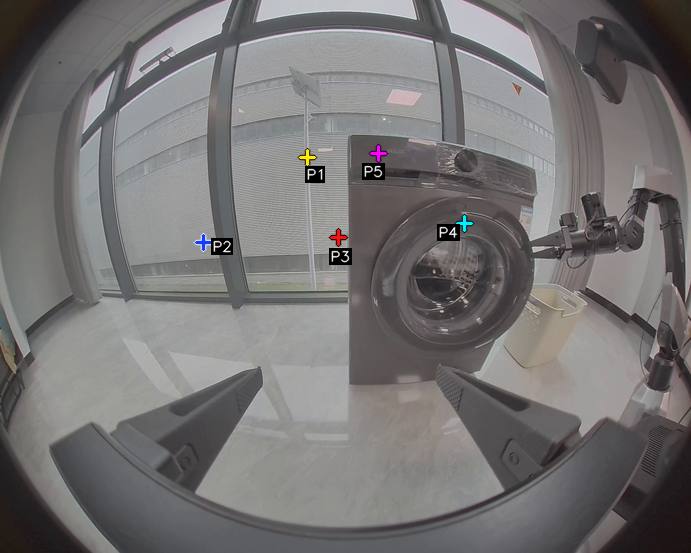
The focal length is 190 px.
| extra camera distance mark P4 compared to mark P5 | 6.9 cm |
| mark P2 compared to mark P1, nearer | Mark P1 |
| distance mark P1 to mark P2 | 97.4 cm |
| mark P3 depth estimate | 122.9 cm |
